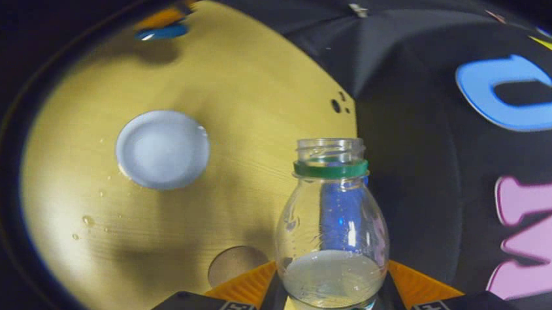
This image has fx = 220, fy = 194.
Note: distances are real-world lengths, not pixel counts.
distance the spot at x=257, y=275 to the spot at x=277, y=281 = 1.5 cm
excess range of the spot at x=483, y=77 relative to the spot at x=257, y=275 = 28.1 cm
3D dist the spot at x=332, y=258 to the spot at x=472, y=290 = 49.9 cm
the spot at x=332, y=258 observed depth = 8.5 cm
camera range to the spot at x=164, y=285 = 13.3 cm
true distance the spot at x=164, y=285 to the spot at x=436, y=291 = 20.0 cm
